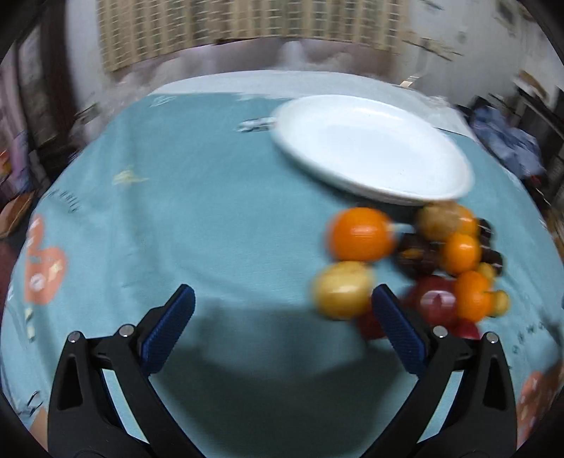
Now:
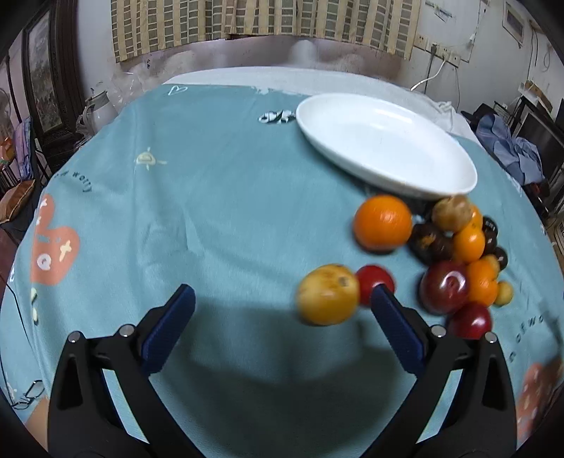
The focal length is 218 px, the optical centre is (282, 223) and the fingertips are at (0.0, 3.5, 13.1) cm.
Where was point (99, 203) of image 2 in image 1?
[84, 223]
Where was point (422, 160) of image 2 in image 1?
[409, 161]
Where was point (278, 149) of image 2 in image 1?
[256, 160]
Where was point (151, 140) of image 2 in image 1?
[133, 155]
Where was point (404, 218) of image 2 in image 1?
[386, 229]
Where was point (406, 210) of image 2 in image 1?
[387, 221]
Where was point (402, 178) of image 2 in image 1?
[383, 186]
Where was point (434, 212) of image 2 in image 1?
[419, 221]
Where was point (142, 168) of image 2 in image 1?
[122, 187]
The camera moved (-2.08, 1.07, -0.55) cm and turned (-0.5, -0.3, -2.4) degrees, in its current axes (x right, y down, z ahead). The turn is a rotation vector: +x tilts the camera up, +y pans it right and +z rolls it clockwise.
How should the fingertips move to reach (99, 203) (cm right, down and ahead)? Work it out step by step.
Match in image 1: (84, 223)
Lens distortion: too large to triangulate
Depth by eye: about 16.8 cm
Right of the camera: about -19.2 cm
Down from the camera: about -2.2 cm
From the fingertips = (right, down, depth) - fingertips = (-19.2, -2.2, 16.8) - (0.0, 3.5, 13.1) = (-19.2, -5.7, 3.7) cm
Between the fingers? no
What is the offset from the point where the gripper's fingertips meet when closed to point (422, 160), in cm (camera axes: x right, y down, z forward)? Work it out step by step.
Match in image 1: (409, 161)
Lens distortion: too large to triangulate
Depth by eye: about 24.6 cm
Right of the camera: about 19.4 cm
Down from the camera: about -8.7 cm
From the fingertips = (right, down, depth) - fingertips = (19.4, -8.7, 24.6) - (0.0, 3.5, 13.1) = (19.4, -12.2, 11.5) cm
Between the fingers? no
